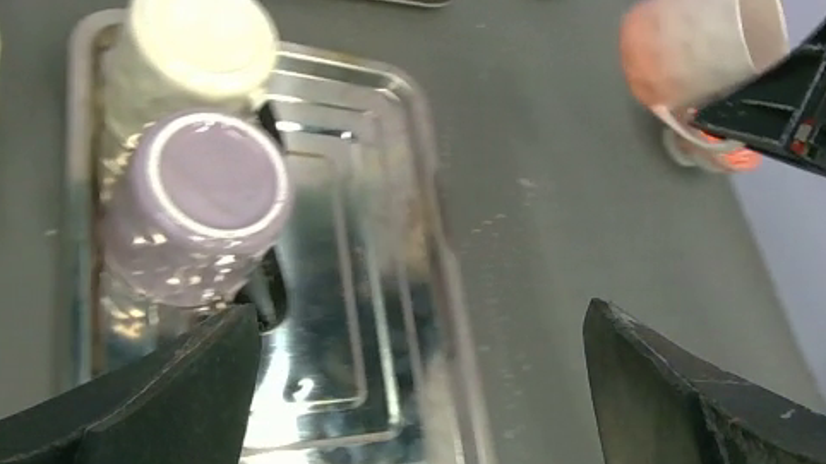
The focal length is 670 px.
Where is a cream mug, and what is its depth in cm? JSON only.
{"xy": [693, 40], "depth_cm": 43.3}
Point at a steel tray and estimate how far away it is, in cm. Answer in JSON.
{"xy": [365, 456], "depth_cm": 41.4}
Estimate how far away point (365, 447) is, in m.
0.42
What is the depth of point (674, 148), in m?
0.71
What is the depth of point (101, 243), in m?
0.38
